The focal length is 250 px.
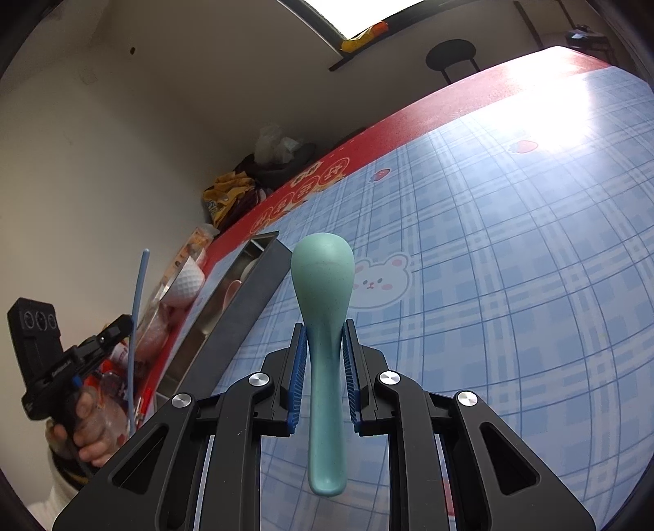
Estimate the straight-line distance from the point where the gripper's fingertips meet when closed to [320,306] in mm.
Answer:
21

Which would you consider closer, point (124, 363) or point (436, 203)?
point (436, 203)

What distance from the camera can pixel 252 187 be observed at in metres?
1.04

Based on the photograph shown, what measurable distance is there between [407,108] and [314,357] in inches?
19.38

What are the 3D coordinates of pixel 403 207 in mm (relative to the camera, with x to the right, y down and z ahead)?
(75, -59, 221)

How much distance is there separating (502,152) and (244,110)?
53.45 inches

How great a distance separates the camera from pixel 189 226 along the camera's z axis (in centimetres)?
102.3

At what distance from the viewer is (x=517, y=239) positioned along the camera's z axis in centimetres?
11.9

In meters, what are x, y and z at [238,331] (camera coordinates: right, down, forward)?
(-0.094, 0.067, 0.266)

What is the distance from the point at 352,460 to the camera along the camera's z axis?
108 mm

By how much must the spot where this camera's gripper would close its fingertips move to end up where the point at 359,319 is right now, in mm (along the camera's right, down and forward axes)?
(25, -2, 46)

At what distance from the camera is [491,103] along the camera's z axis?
0.22 metres

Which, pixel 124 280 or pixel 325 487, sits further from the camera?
pixel 124 280

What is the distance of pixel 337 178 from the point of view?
39.6 cm

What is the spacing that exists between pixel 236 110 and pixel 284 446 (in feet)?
4.84

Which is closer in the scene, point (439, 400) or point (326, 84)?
point (439, 400)

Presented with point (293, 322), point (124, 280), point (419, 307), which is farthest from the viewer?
point (124, 280)

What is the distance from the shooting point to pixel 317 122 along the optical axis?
111.7cm

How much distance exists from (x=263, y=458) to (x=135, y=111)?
1.56 m

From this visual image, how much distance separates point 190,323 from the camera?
47.4 cm

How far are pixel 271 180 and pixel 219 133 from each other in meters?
0.59

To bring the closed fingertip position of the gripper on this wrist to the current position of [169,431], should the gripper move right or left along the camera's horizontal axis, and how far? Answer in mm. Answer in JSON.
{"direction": "left", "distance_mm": 44}

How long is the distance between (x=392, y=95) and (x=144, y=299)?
1369 millimetres

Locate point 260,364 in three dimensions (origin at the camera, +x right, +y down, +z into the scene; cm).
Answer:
(-5.8, 8.7, 22.1)

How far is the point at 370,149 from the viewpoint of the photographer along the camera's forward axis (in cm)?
37.9

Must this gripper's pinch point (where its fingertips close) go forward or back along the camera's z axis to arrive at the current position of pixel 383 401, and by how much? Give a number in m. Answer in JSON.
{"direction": "back", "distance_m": 0.057}

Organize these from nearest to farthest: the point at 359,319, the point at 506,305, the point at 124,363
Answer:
the point at 506,305, the point at 359,319, the point at 124,363
